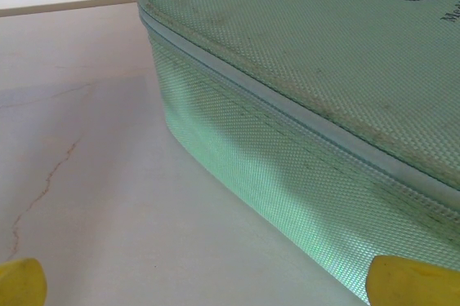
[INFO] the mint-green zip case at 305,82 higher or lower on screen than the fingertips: higher
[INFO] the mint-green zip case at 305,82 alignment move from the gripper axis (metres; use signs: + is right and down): (0.036, -0.046)
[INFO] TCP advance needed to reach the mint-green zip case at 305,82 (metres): 0.045
